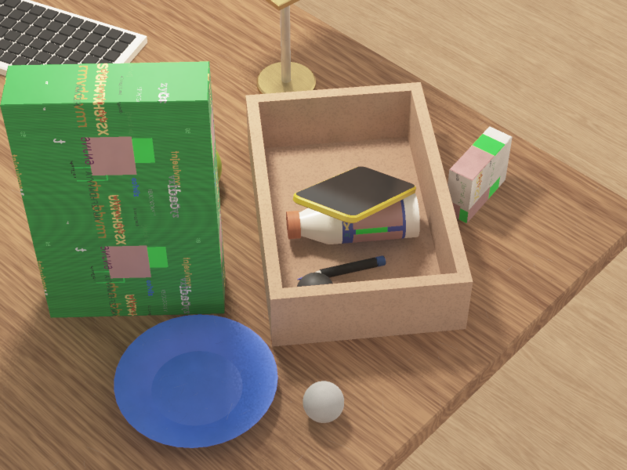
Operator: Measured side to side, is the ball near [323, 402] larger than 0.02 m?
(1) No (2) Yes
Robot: (2)
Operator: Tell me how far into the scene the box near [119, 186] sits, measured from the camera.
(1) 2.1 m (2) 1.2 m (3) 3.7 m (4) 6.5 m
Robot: (2)
